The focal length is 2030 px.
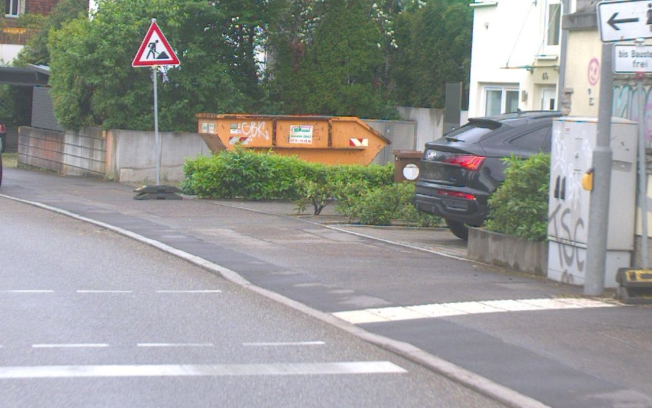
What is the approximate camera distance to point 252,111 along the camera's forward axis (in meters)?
42.2

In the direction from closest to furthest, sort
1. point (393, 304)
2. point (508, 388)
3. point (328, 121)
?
point (508, 388) → point (393, 304) → point (328, 121)

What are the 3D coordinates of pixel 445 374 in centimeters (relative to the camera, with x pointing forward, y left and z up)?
(1228, -73, -102)

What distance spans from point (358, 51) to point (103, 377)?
3142cm

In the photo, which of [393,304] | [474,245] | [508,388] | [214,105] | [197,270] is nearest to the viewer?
[508,388]

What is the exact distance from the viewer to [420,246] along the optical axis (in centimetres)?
2349

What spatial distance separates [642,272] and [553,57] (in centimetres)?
2014

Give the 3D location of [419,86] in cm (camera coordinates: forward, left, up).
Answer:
(4427, -204, 255)

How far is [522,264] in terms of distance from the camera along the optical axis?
2039 centimetres

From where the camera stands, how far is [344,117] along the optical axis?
38.9m

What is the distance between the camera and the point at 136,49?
132 ft

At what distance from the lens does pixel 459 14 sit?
139ft

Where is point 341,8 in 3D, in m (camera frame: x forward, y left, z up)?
(44.15, -0.34, 4.23)

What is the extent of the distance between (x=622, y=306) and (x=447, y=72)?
1065 inches

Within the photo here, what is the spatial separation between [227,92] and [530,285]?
24.4m

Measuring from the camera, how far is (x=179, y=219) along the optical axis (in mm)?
27522

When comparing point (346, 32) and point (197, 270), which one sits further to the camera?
point (346, 32)

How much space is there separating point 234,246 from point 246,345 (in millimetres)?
9361

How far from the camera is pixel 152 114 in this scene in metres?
41.3

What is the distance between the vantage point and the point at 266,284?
1842 centimetres

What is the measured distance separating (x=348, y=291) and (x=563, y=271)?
2.80 m

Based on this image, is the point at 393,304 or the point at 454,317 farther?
the point at 393,304

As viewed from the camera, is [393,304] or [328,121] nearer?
[393,304]
